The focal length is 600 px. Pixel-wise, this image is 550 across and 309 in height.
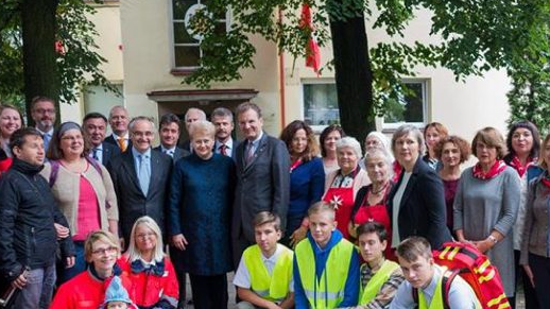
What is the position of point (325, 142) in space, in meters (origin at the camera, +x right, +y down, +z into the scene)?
(0.50, -0.11, 5.83)

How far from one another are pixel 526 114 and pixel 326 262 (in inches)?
604

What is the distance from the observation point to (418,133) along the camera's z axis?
4652mm

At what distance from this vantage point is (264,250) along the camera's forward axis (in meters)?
4.81

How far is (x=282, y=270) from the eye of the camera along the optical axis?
482 cm

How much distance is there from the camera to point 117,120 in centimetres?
673

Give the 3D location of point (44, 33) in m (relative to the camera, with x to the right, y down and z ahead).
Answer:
(-2.96, -1.55, 7.74)

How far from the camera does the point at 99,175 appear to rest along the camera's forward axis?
505 cm

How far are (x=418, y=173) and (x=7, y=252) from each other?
3.02m

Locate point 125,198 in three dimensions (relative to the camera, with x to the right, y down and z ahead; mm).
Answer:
(-1331, 389, 5360)

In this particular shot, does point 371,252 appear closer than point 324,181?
Yes

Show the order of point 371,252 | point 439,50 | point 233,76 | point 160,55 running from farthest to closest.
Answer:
point 160,55 → point 233,76 → point 439,50 → point 371,252

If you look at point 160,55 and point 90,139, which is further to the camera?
point 160,55

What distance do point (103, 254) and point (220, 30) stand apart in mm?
9867

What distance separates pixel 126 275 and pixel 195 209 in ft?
2.97

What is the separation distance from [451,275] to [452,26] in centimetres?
440

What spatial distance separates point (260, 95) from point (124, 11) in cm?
387

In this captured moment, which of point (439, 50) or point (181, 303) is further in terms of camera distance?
point (439, 50)

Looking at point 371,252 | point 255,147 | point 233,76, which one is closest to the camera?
point 371,252

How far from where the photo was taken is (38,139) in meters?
4.48

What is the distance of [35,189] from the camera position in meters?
4.44

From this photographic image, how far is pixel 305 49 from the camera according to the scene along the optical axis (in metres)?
12.4

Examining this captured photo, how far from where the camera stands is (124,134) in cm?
685
